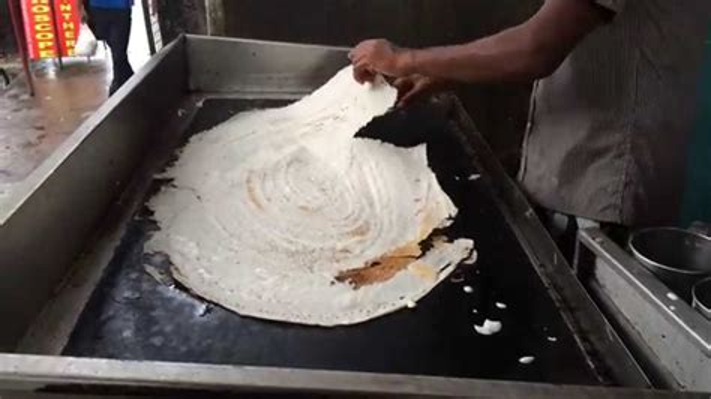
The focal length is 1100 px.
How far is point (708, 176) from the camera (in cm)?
235.8
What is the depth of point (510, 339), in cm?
151.2
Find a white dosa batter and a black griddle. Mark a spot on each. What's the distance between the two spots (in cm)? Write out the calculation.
White dosa batter: pixel (303, 212), depth: about 182.7 cm
Black griddle: pixel (374, 342), depth: about 150.4 cm
Gap across the image: about 20.8 cm
Depth gap = 182.7 - 150.4 = 32.3 cm
Total distance = sqrt(gap across the image^2 + depth gap^2) = sqrt(20.8^2 + 32.3^2) = 38.4 cm
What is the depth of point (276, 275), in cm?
163.9
